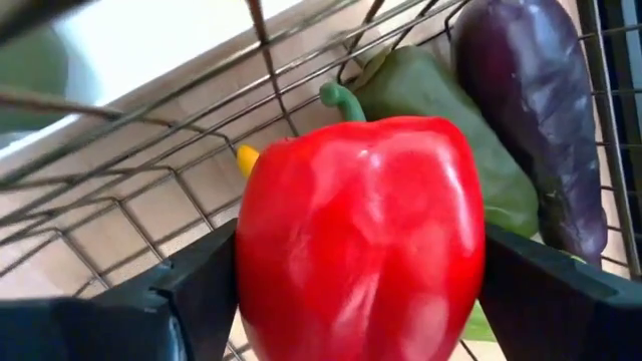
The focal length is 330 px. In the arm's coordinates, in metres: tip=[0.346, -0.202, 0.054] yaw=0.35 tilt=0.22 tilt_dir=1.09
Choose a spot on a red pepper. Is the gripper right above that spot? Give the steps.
Red pepper: pixel (362, 241)
Where the gripper would land: (350, 236)
Gap right in the picture ≈ -0.007 m (as if seen from straight overhead; perspective puts the point's pixel right of the landing spot)
Gap up in the picture ≈ 0.013 m
Picture right, in the arm's axes = (cos(yaw), sin(yaw)) = (cos(0.35), sin(0.35)) = (0.939, 0.343)
Picture up, in the arm's axes = (-sin(yaw), cos(yaw)) = (-0.343, 0.939)
Move = gap right · picture right + gap up · picture up = -0.007 · (0.939, 0.343) + 0.013 · (-0.343, 0.939) = (-0.011, 0.010) m
Target = tip + move = (0.346, -0.202) + (-0.011, 0.010) = (0.335, -0.192) m
Distance to move = √((-0.011)² + 0.010²) = 0.015 m
Lined up (within 0.02 m)? 0.015 < 0.02, so yes
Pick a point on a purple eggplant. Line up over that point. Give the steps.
Purple eggplant: pixel (543, 110)
Where the gripper would land: (350, 236)
Gap right in the picture ≈ 0.082 m
Gap up in the picture ≈ 0.041 m
Picture right, in the arm's axes = (cos(yaw), sin(yaw)) = (cos(0.35), sin(0.35)) = (0.939, 0.343)
Picture up, in the arm's axes = (-sin(yaw), cos(yaw)) = (-0.343, 0.939)
Move = gap right · picture right + gap up · picture up = 0.082 · (0.939, 0.343) + 0.041 · (-0.343, 0.939) = (0.063, 0.067) m
Target = tip + move = (0.346, -0.202) + (0.063, 0.067) = (0.409, -0.135) m
Distance to move = √(0.063² + 0.067²) = 0.092 m
Lined up before moving (within 0.02 m)? 0.092 ≥ 0.02, so no
